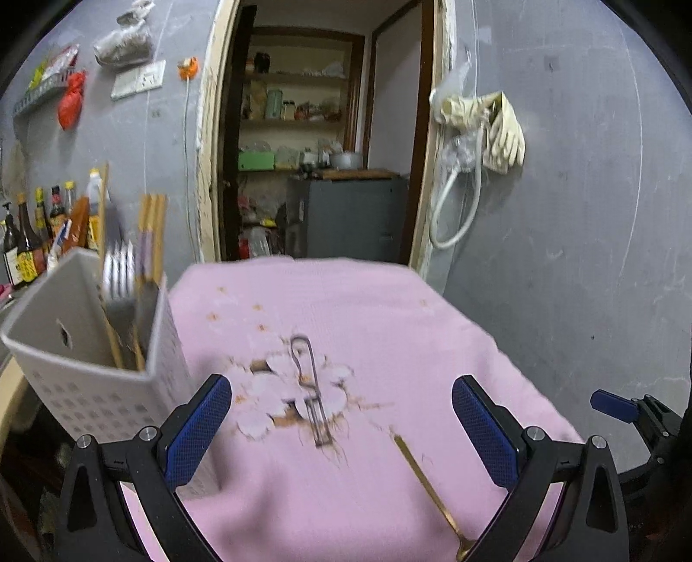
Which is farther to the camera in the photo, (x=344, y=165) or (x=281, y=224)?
(x=281, y=224)

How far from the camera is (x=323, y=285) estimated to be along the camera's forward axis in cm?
44.1

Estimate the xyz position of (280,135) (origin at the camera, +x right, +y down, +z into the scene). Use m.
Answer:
(-0.462, -1.236, 1.671)

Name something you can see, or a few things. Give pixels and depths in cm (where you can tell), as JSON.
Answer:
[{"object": "white perforated utensil basket", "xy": [82, 389]}, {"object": "fork", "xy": [118, 268], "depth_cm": 14.0}, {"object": "doorway", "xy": [320, 173], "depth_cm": 111.9}]

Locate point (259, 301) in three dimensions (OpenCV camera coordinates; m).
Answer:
(-0.121, 0.000, 0.376)

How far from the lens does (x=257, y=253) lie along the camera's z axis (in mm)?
1599

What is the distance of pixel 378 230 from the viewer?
4.002ft

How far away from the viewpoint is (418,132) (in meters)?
0.781

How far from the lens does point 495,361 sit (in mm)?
303

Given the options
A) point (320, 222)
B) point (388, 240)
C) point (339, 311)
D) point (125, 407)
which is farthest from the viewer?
point (388, 240)

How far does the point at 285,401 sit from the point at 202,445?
0.170 meters

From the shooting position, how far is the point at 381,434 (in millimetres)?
217

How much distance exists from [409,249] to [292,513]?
0.931 meters

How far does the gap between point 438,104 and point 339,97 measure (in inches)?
56.65

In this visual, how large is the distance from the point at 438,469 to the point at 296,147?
6.838 feet

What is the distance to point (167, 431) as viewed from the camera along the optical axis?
6.4 cm

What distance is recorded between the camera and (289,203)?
54.63 inches

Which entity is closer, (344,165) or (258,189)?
(344,165)
